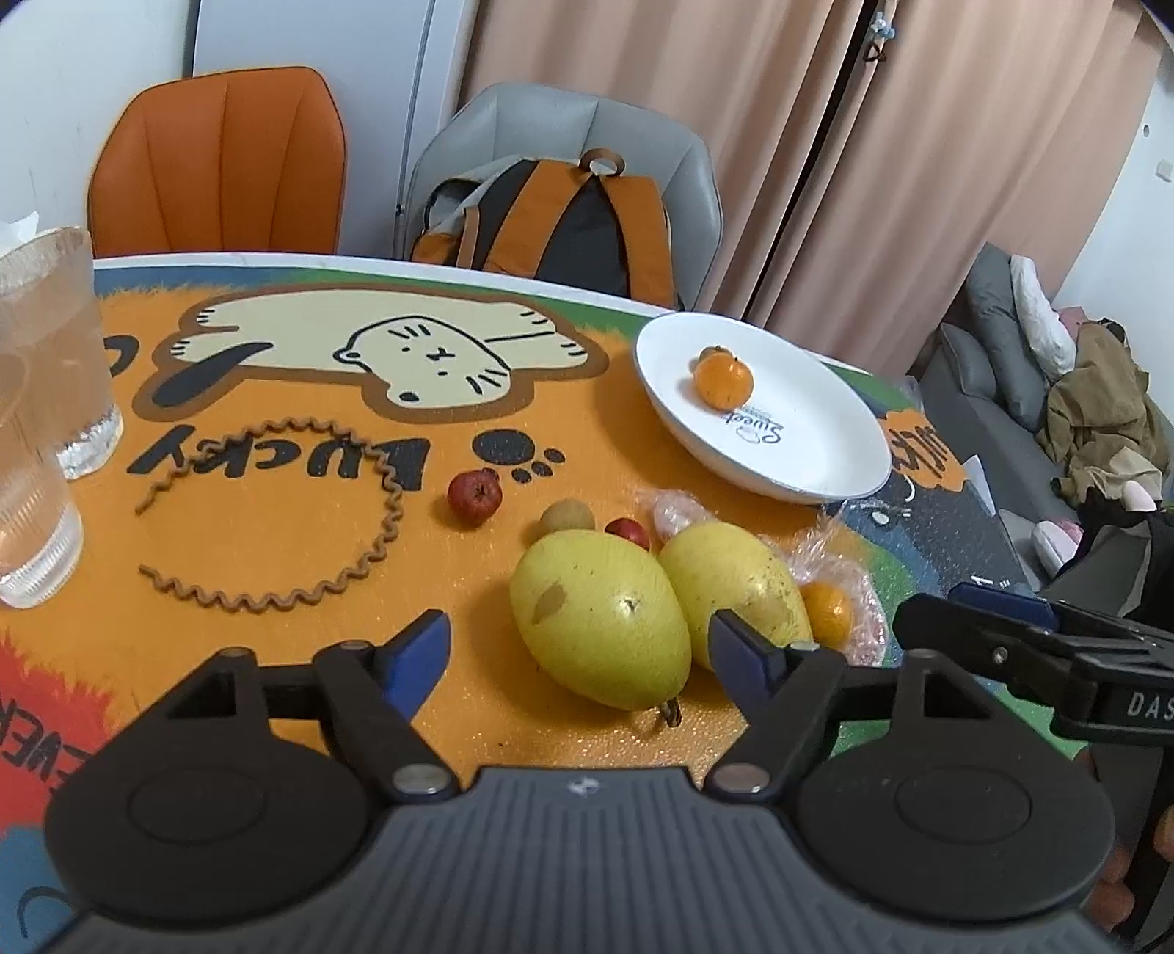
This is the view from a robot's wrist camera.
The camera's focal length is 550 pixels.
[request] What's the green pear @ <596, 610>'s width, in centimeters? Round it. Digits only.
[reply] 6
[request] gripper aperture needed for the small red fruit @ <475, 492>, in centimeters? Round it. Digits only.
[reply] 3
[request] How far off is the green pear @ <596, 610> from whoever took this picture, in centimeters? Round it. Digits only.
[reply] 19
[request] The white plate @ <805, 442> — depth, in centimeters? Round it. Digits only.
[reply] 40
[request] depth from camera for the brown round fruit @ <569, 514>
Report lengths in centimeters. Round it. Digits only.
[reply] 27
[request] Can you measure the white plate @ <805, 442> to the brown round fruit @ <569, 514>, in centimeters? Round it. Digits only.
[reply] 23
